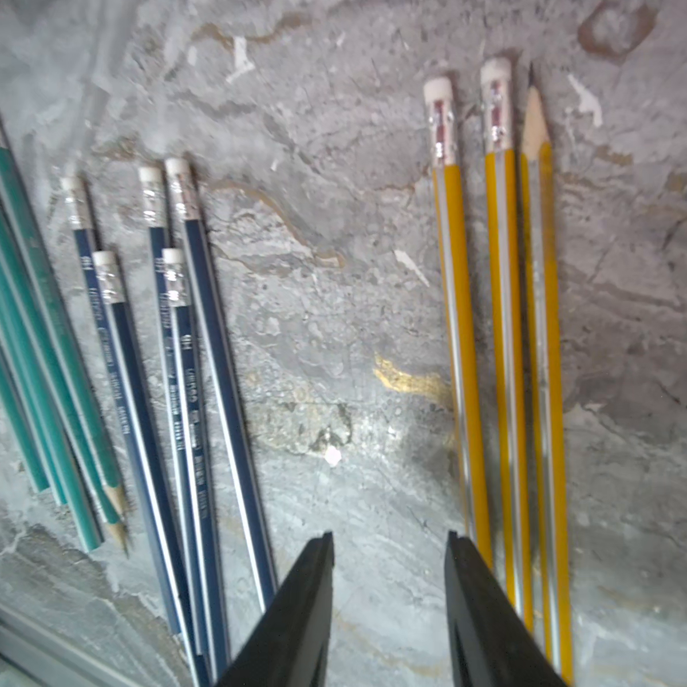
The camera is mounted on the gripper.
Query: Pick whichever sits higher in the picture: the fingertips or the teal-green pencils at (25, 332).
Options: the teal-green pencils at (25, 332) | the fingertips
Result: the teal-green pencils at (25, 332)
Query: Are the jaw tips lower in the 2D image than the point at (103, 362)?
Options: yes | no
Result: yes
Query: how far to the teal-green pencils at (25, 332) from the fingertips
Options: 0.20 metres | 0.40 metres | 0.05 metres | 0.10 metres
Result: 0.20 metres
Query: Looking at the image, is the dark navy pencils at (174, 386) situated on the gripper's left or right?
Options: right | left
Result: left
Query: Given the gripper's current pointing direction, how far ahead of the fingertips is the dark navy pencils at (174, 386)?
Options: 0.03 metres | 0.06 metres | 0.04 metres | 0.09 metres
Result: 0.06 metres
